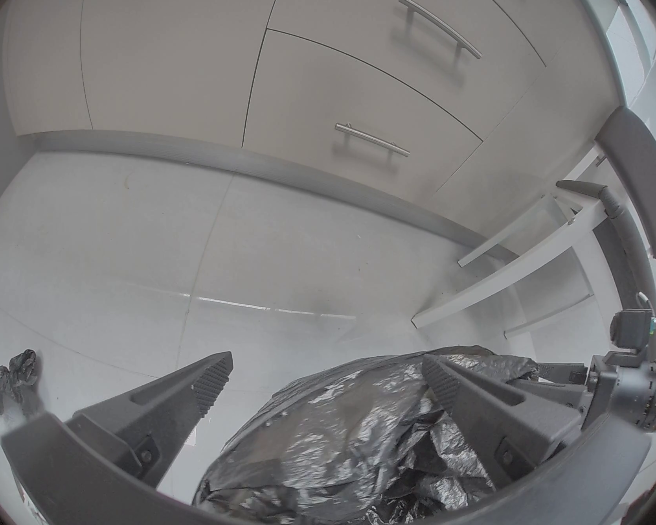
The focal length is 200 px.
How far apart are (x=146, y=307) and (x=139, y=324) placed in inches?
1.19

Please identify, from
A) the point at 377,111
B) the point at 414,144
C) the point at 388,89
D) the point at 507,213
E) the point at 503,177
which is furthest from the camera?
the point at 507,213

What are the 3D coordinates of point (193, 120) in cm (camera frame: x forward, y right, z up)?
(28.1, -24.9, 26.3)

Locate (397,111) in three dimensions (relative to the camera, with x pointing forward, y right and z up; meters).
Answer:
(0.298, 0.126, 0.266)

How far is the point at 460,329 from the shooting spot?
1.639 feet

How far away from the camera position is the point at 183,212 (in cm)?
35.4

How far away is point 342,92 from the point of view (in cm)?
27.1

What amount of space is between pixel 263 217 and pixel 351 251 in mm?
215

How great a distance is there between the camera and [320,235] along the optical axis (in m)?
0.47

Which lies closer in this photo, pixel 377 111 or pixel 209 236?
pixel 377 111

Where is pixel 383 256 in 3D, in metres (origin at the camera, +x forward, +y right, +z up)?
(0.516, 0.144, 0.016)

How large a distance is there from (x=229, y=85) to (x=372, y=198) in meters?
0.43

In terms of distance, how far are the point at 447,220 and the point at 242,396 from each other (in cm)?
72.3

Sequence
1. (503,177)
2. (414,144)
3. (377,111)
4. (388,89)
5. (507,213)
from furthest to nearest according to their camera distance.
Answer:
(507,213) > (503,177) > (414,144) > (377,111) > (388,89)

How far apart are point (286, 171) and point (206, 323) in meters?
0.38

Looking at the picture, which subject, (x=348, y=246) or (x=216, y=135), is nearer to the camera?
(x=216, y=135)

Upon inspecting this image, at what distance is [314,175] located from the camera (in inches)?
19.29

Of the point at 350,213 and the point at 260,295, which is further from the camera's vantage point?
the point at 350,213

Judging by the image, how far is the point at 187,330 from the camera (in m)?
0.27

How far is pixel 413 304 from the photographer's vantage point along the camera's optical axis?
1.550ft

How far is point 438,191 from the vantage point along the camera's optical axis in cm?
45.7

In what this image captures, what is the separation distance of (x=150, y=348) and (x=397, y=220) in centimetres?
68.4

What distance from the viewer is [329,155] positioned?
0.38 metres
